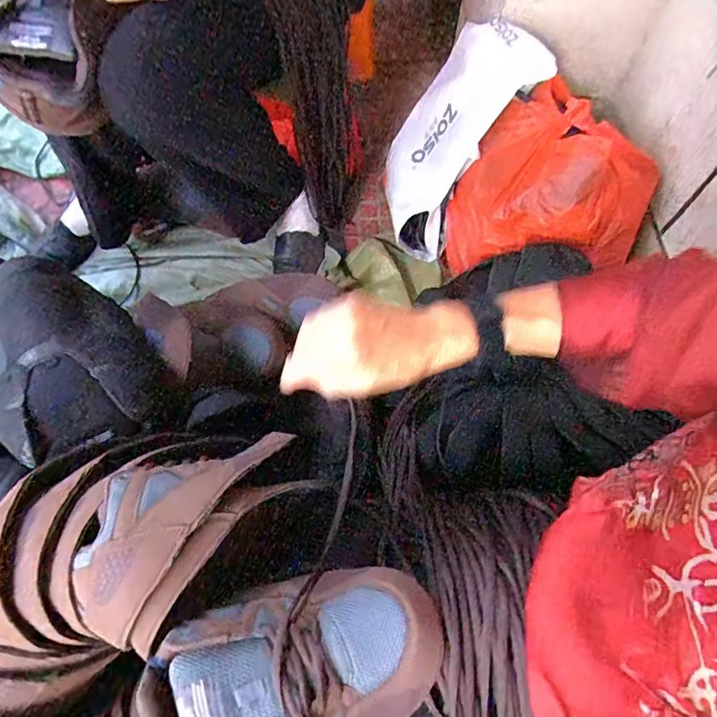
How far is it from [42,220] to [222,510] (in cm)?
81.7

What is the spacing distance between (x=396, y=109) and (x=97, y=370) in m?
0.893

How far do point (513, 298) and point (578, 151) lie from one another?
15.32 inches

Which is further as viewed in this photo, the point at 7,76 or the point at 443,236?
the point at 443,236

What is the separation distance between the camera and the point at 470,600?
375 millimetres

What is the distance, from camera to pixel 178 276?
35.14 inches

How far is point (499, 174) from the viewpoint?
0.755 metres

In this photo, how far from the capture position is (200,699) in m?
0.329

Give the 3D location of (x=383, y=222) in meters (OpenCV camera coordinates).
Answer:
(0.048, -0.267, 0.966)

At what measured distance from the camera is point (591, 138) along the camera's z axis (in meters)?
0.648

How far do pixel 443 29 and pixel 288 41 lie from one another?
22.92 inches

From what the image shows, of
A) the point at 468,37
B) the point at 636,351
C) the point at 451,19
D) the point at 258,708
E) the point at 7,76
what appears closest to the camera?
the point at 258,708

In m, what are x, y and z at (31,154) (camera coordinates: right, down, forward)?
(-0.649, -0.405, 0.981)

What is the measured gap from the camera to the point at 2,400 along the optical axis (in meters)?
0.496

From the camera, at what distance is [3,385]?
0.500m

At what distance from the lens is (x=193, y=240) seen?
89.5cm

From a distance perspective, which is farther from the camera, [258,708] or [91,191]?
[91,191]

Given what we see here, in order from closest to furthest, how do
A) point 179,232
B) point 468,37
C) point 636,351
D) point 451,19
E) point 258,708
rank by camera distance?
point 258,708 → point 636,351 → point 468,37 → point 179,232 → point 451,19

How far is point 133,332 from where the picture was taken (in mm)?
583

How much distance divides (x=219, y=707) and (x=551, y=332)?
355mm

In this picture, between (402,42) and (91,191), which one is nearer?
(91,191)

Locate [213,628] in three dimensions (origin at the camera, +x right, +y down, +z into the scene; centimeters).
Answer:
(-10.4, 19.2, 35.1)

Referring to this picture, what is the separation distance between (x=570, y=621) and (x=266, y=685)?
0.207 metres
